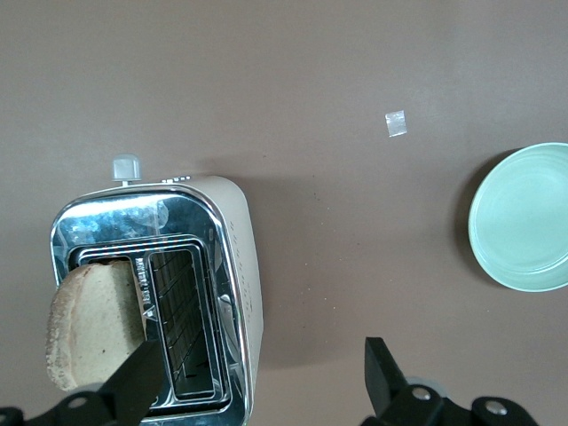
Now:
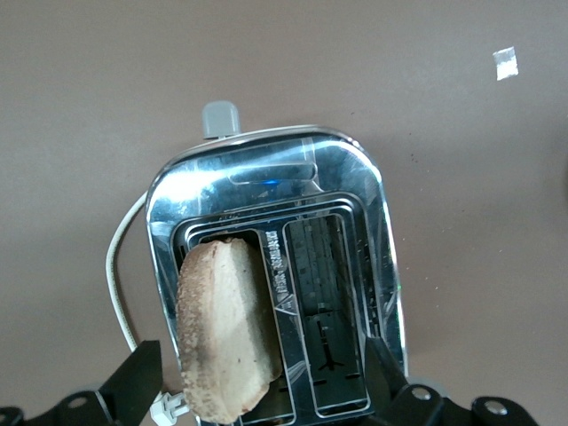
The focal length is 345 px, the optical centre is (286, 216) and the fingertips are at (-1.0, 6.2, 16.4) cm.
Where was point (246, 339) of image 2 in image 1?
[118, 337]
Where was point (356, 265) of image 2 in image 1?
[203, 288]
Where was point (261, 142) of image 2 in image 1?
[132, 194]
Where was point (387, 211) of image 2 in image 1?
[228, 249]
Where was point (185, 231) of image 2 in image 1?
[79, 253]
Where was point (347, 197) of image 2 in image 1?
[195, 238]
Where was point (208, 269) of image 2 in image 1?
[77, 284]
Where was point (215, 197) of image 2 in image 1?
[98, 231]
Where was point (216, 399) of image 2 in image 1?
[67, 375]
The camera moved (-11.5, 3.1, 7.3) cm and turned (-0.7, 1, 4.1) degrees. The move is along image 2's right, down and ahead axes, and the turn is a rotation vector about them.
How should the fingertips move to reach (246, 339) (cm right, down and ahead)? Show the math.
In image 1: (118, 337)
Lens distortion: small
Without the rotation = (118, 337) rotated by (0.7, -1, -4.1) degrees = (120, 345)
Shift in x = 120 - 246 = -126 px
Pixels from centre = 120 - 286 = -166 px
Depth = (focal length × move right - pixels from centre × move ahead) / shift = (345 × (-11.5) - (-166) × 7.3) / (-126) = (-3967.5 - (-1211.8)) / (-126) = -2755.7 / (-126) = 21.9 cm
Right of the camera = (x - centre x) × depth / focal length = (246 - 286) × 21.9 / 345 = -2.5 cm
Down from the camera = (y - centre y) × depth / focal length = (339 - 216) × 21.9 / 345 = 7.8 cm
From the fingertips = (right, down, depth) - fingertips = (-2.5, 7.8, 21.9) - (-1.0, 6.2, 16.4) = (-1.5, 1.6, 5.5) cm
Would closing now pinch that exact spot? no
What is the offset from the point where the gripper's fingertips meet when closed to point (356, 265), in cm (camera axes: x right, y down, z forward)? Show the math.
In image 1: (203, 288)
Lens distortion: small
Without the rotation = (203, 288) rotated by (0.7, -1, -4.1) degrees = (202, 290)
Shift in x = 202 - 356 = -154 px
Pixels from centre = 202 - 286 = -84 px
Depth = (focal length × move right - pixels from centre × move ahead) / shift = (345 × (-11.5) - (-84) × 7.3) / (-154) = (-3967.5 - (-613.2)) / (-154) = -3354.3 / (-154) = 21.8 cm
Right of the camera = (x - centre x) × depth / focal length = (356 - 286) × 21.8 / 345 = 4.4 cm
Down from the camera = (y - centre y) × depth / focal length = (265 - 216) × 21.8 / 345 = 3.1 cm
From the fingertips = (right, down, depth) - fingertips = (4.4, 3.1, 21.8) - (-1.0, 6.2, 16.4) = (5.4, -3.1, 5.4) cm
Would closing now pinch that exact spot? no
